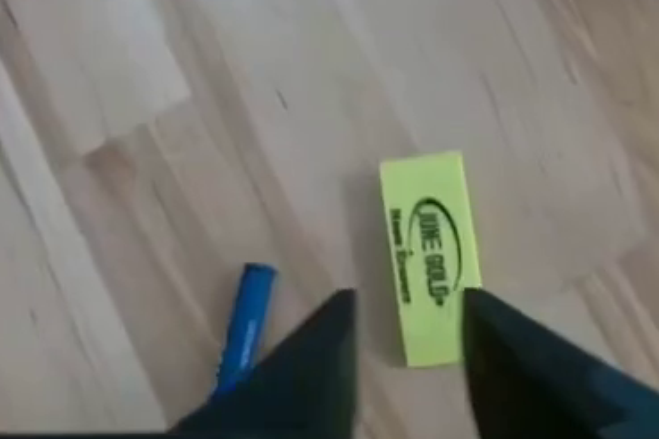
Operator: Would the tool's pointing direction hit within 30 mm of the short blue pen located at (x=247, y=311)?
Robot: No.
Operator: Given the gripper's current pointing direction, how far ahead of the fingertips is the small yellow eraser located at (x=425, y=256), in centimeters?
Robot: 3 cm.
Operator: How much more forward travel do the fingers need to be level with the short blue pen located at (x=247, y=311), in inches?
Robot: 1 in.
